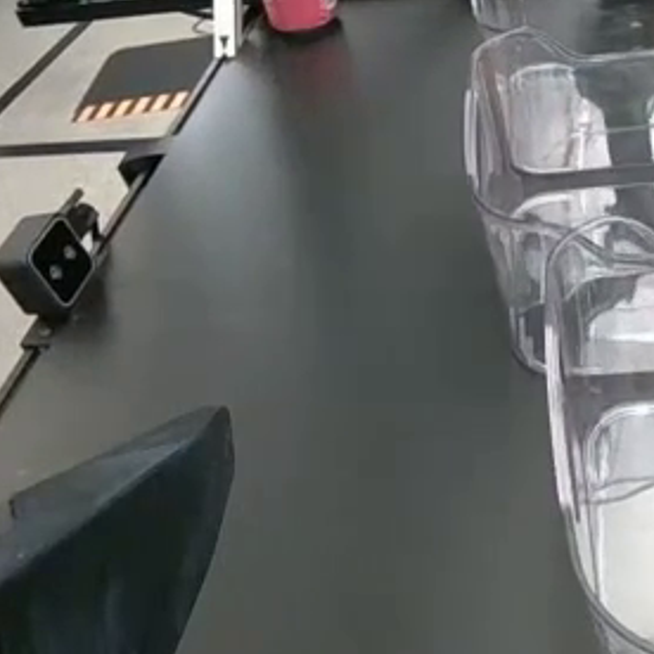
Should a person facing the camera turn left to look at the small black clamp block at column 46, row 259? No.
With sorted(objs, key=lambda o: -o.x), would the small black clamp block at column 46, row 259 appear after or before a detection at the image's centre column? After.
